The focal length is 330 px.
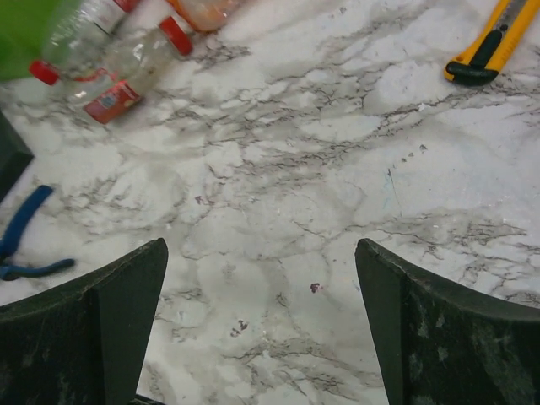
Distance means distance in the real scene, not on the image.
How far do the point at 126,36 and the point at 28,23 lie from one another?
0.374 ft

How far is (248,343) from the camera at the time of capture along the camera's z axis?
0.309m

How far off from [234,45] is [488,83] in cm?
25.6

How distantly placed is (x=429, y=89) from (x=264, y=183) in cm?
17.3

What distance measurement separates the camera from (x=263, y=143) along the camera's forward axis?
339 millimetres

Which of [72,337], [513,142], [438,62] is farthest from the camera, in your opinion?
[438,62]

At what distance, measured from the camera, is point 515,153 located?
26.1 cm

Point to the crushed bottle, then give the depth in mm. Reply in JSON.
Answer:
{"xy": [118, 72], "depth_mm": 368}

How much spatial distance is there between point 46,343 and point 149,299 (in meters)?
0.058

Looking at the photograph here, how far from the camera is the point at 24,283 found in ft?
1.383

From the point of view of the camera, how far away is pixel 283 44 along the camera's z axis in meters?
0.350

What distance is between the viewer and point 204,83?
1.238 feet

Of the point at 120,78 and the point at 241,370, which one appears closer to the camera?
the point at 241,370

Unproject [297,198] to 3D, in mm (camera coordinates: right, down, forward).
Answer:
(24, -6, 316)

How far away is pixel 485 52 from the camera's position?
0.862 ft

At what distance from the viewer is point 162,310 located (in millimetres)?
346

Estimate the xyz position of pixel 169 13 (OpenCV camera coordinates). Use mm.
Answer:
(-131, -242, 415)

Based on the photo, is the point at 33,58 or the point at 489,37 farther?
the point at 33,58
